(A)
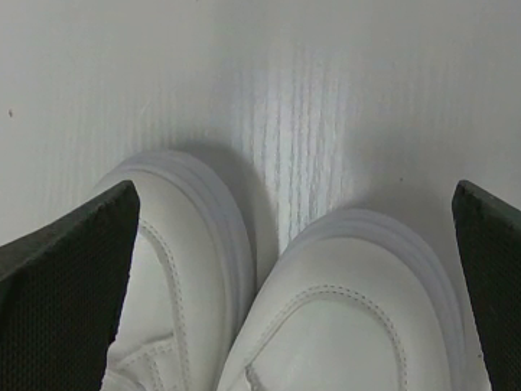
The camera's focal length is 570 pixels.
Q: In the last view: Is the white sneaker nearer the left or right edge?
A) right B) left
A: A) right
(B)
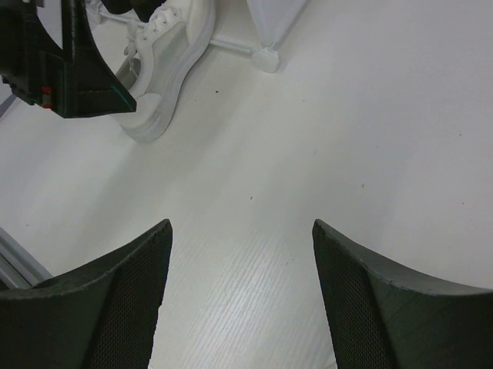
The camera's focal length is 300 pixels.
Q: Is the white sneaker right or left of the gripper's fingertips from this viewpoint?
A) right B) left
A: B) left
